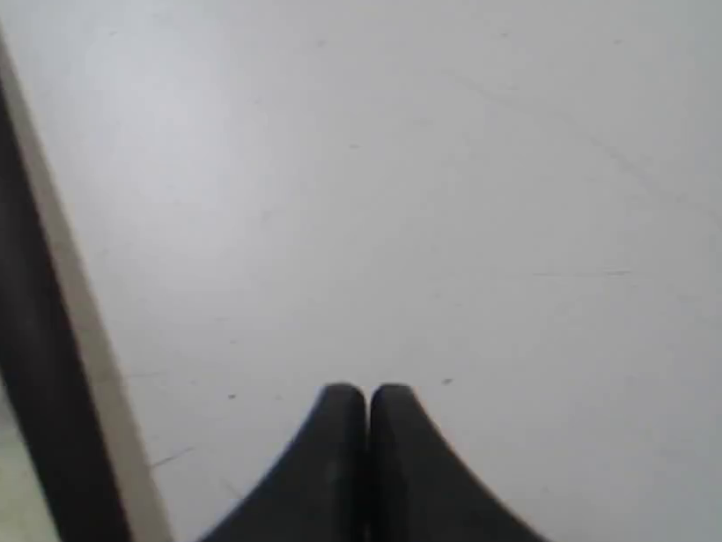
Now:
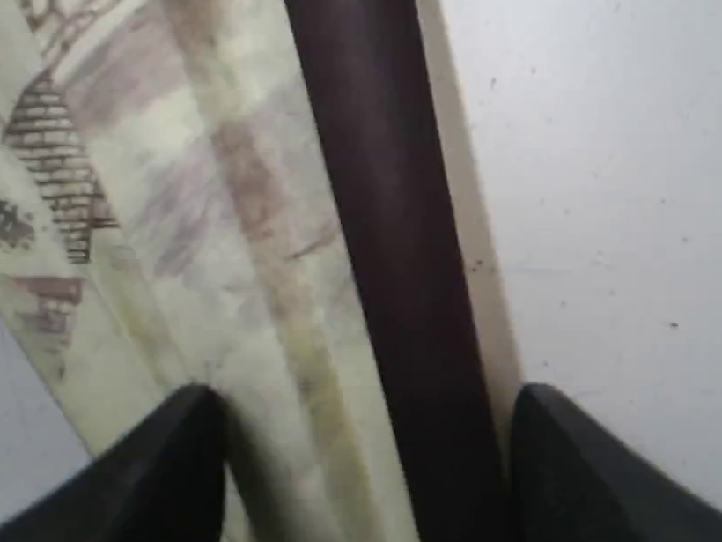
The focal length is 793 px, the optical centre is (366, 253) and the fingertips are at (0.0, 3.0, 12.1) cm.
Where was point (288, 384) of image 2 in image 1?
out of view
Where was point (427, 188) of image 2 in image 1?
[56, 328]
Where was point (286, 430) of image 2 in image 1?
out of view
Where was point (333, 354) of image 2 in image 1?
out of view
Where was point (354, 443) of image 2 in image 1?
[15, 517]
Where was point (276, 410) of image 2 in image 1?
out of view
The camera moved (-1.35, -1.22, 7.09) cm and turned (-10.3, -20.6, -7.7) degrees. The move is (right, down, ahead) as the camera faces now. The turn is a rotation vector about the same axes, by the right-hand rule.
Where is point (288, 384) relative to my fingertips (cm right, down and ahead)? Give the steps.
In image 1: out of view, so can't triangulate
Estimated depth ≈ 11.3 cm
Right of the camera = (x - centre x) × depth / focal length = (288 - 366) × 11.3 / 793 = -1.1 cm
Down from the camera = (y - centre y) × depth / focal length = (384 - 253) × 11.3 / 793 = 1.9 cm
Offset = (right, down, depth) - fingertips = (-1.1, 1.9, 11.3) - (0.0, 3.0, 12.1) = (-1.1, -1.1, -0.8) cm
Between the fingers? maybe
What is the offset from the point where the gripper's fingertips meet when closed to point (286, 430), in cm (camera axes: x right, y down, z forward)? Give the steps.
In image 1: out of view, so can't triangulate
Estimated depth ≈ 11.3 cm
Right of the camera = (x - centre x) × depth / focal length = (286 - 366) × 11.3 / 793 = -1.1 cm
Down from the camera = (y - centre y) × depth / focal length = (430 - 253) × 11.3 / 793 = 2.5 cm
Offset = (right, down, depth) - fingertips = (-1.1, 2.5, 11.3) - (0.0, 3.0, 12.1) = (-1.1, -0.5, -0.8) cm
Between the fingers? yes
